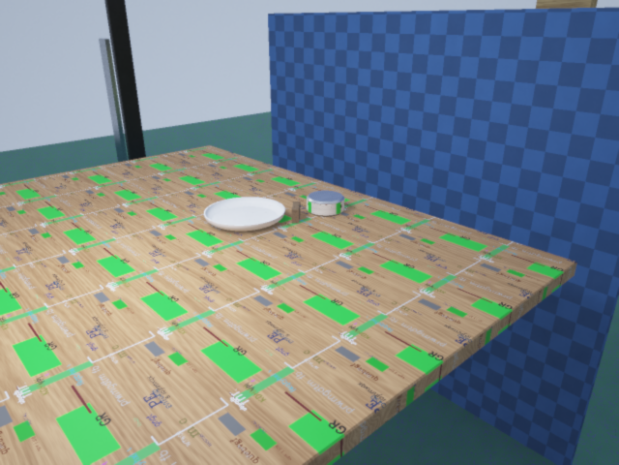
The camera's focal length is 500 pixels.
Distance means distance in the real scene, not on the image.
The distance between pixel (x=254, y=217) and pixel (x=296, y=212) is 9.5 centimetres.
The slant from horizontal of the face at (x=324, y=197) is 1°.
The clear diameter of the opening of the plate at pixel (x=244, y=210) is 16.7 centimetres.
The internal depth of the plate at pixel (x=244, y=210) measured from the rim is 1.7 centimetres.
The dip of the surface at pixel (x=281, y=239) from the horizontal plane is 0°.
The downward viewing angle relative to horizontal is 23°.
